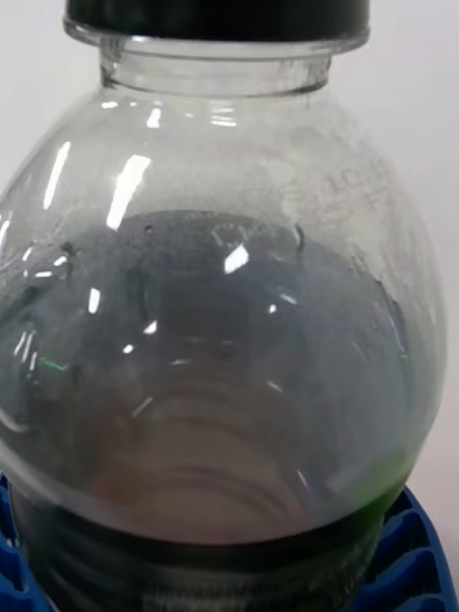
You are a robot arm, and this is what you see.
Along the camera's viewing axis, pixel 454,166 is 11.4 inches out.
Of pixel 443,104 and pixel 51,15, the camera is closer to pixel 443,104.
The distance separating pixel 60,94 and pixel 407,180 is roughly 16.3 inches.
